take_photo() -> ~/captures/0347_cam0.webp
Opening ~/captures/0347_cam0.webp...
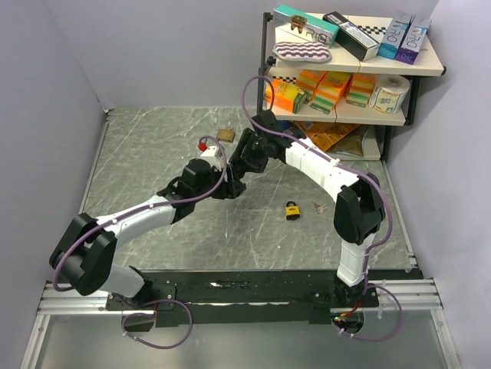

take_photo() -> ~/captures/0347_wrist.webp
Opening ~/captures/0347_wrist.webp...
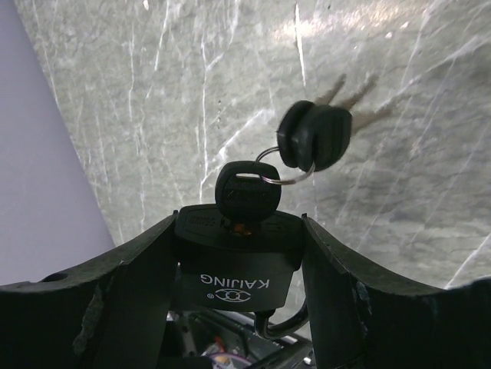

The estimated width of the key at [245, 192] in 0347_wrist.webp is 2.8 centimeters.
